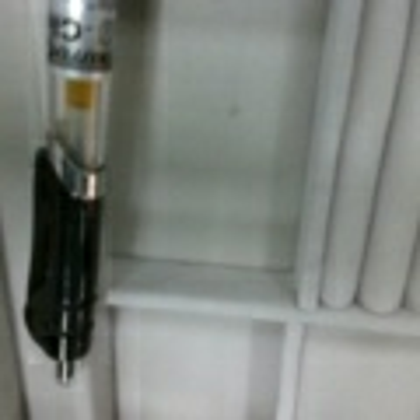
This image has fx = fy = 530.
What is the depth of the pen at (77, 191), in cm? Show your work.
Physical size ≈ 1.4 cm
Endpoints: (37, 188), (104, 193)
Size in pixels = √((104 − 37)² + (193 − 188)²) = 67 px
Distance = focal length × physical size / size in pixels = 530 × 1.4 / 67 = 11.1 cm
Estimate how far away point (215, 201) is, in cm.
13.4
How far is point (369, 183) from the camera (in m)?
0.11
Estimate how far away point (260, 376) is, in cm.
15.7
